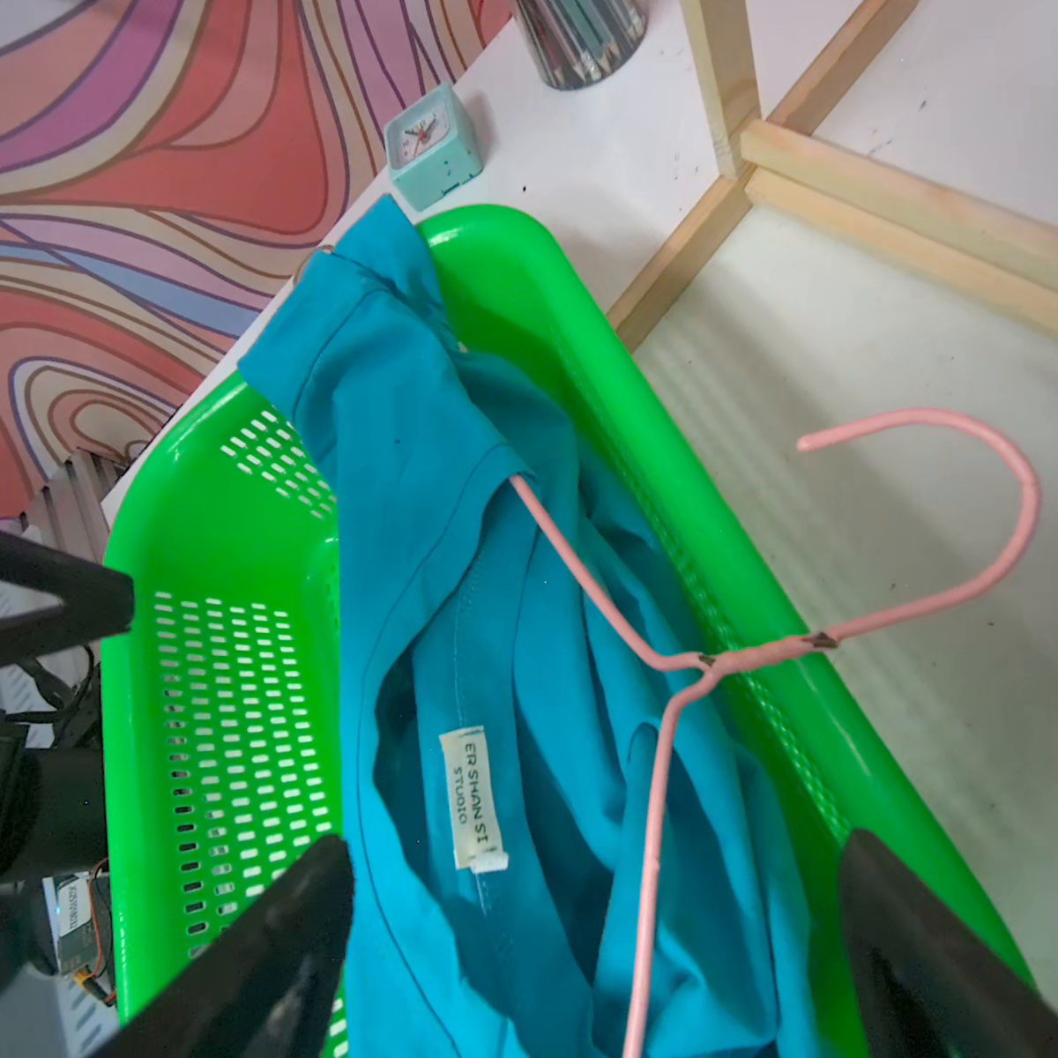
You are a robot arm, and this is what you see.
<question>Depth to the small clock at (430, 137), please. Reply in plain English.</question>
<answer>0.422 m from the camera.</answer>
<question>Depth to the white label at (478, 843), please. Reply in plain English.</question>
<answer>0.189 m from the camera.</answer>
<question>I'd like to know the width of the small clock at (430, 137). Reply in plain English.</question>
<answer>My estimate is 0.066 m.</answer>
